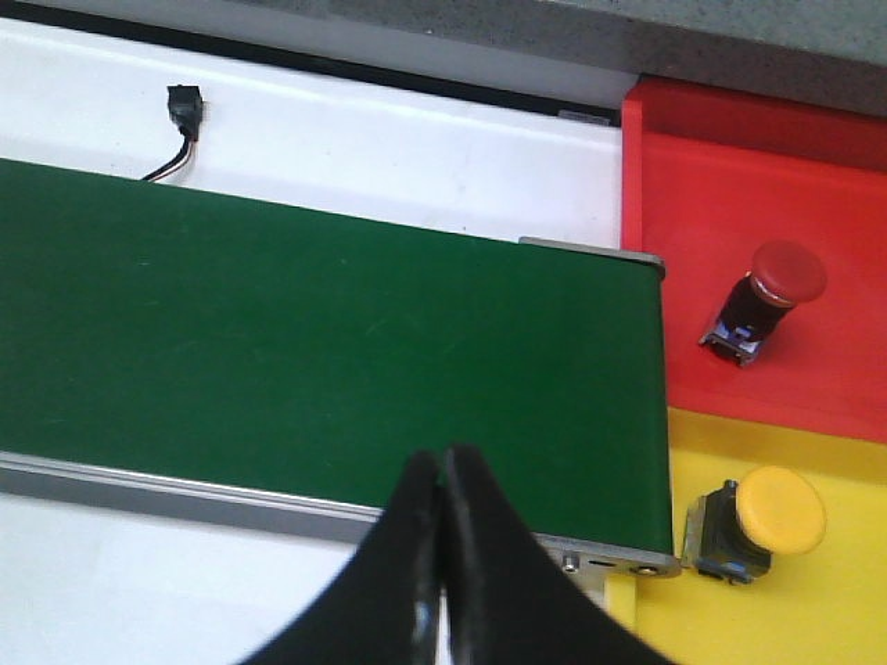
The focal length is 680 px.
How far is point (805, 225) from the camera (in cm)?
48.1
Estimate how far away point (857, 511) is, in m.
0.37
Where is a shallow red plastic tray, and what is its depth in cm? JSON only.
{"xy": [731, 172], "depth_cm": 49.9}
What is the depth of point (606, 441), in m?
0.31
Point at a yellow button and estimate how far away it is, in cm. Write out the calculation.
Location: (780, 509)
Edge pixels: (780, 467), (780, 553)
Span in pixels = 553 - 467 = 86 px
True span: about 3.7 cm
Depth = focal length * true span / span in pixels = 680 * 3.7 / 86 = 29.3 cm
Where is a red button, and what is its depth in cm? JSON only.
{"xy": [790, 270], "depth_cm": 36.0}
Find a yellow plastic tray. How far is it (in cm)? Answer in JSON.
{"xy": [818, 608], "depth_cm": 34.3}
